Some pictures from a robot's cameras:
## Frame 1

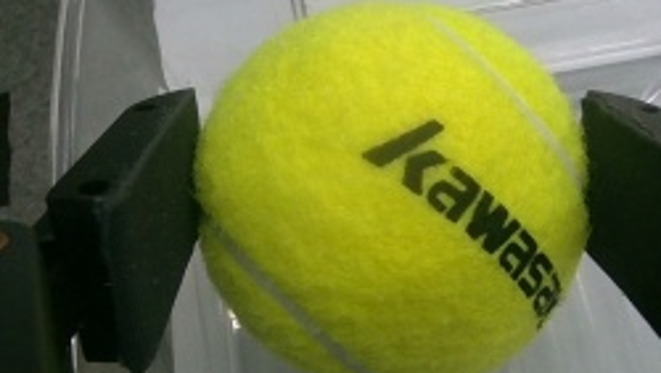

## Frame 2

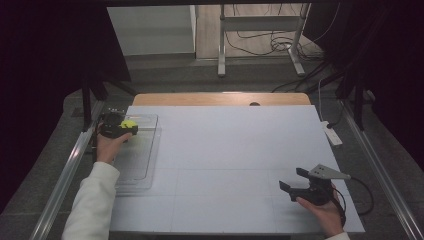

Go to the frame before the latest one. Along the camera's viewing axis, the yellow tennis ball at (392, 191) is 7 cm out.
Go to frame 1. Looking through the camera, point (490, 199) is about 7 cm away.
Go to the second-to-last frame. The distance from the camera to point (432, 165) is 7 cm.
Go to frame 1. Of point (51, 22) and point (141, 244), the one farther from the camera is point (51, 22).
